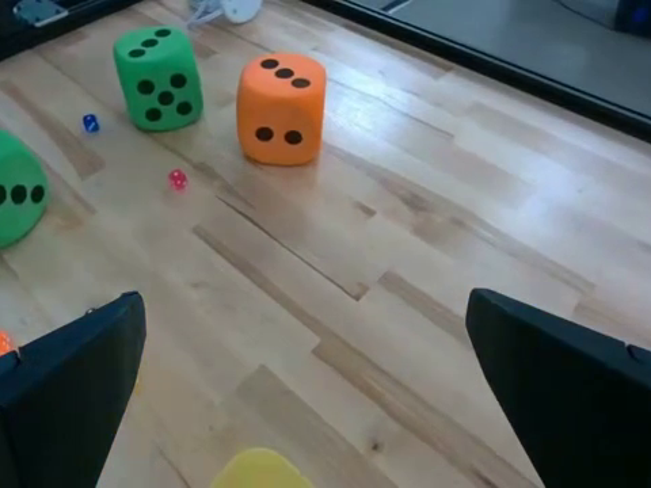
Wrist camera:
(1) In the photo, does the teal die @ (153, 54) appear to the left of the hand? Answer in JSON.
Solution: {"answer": true}
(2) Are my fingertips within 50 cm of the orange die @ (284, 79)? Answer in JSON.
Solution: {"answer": true}
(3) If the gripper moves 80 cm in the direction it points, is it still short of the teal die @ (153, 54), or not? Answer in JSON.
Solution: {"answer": false}
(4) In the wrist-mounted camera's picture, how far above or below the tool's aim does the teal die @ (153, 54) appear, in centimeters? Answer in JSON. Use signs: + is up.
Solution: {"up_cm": 7.5}
